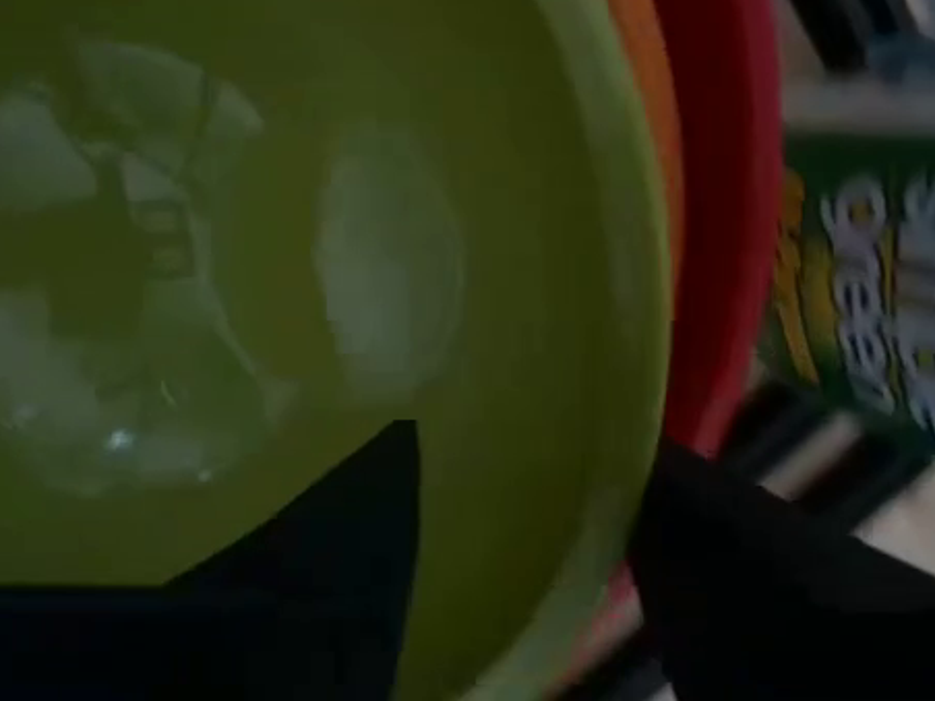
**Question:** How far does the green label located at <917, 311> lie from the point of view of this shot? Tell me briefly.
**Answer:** Roughly 6 in from the viewpoint.

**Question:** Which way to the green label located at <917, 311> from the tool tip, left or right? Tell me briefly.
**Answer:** Right, no doubt.

